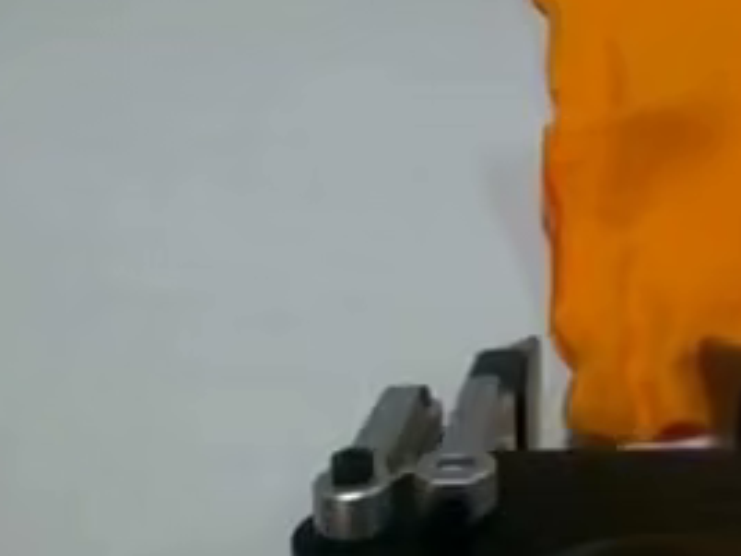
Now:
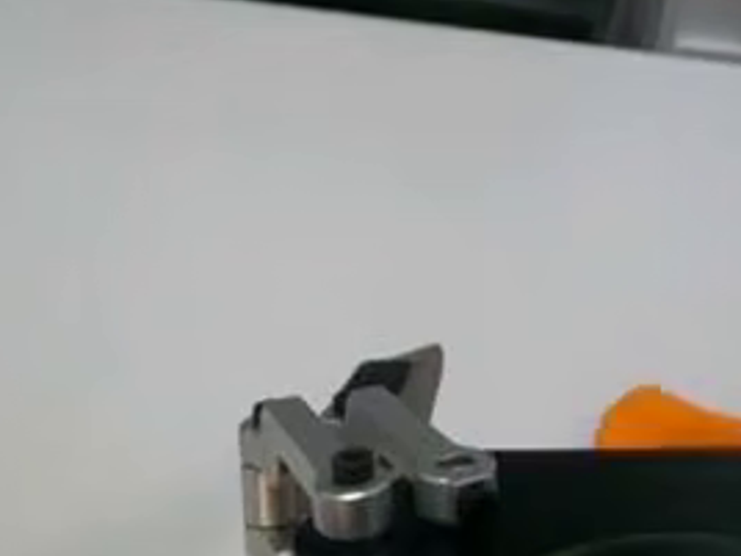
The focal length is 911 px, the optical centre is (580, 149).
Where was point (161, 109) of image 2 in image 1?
out of view
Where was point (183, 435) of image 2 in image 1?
[300, 29]
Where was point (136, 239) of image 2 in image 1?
out of view
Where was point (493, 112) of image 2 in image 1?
out of view
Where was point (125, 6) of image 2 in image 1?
out of view
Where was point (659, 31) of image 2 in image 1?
out of view
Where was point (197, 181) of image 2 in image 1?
out of view
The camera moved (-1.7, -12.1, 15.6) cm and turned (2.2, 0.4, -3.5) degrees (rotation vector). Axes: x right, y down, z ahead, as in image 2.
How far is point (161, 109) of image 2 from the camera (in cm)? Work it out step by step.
Match in image 1: out of view, so can't triangulate
Estimated depth ≈ 38.2 cm
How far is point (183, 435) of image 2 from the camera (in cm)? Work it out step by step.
Match in image 1: (300, 29)
Lens distortion: small
With the camera's turn undone = (300, 29) rotated by (-2.2, -0.4, 3.5) degrees = (301, 47)
Parallax in y = 47 - 435 = -388 px
Pixels from centre = 47 - 149 = -102 px
Depth = (focal length × move down - pixels from centre × move ahead) / parallax = (911 × (-12.1) - (-102) × 15.6) / (-388) = (-11023.1 - (-1591.2)) / (-388) = -9431.9 / (-388) = 24.3 cm
